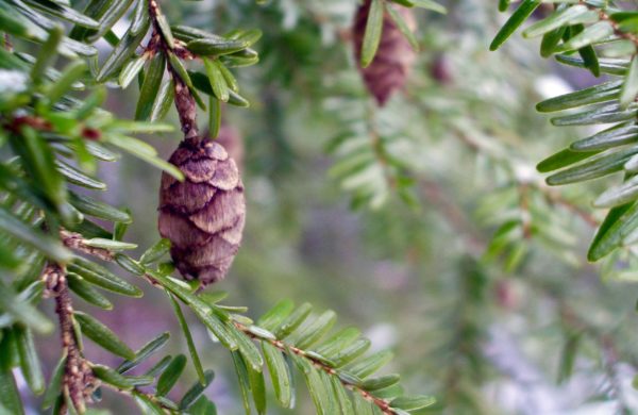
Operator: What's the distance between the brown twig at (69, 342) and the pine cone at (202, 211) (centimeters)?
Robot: Just about 2.5 cm.
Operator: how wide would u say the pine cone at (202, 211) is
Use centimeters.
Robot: It's about 1.2 cm across.
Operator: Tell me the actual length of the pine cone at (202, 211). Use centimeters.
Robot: I'd put the pine cone at (202, 211) at 2.0 cm.
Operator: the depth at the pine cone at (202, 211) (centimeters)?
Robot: About 12.7 cm from the camera.
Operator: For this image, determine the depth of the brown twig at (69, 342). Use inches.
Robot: That's 4.5 in.
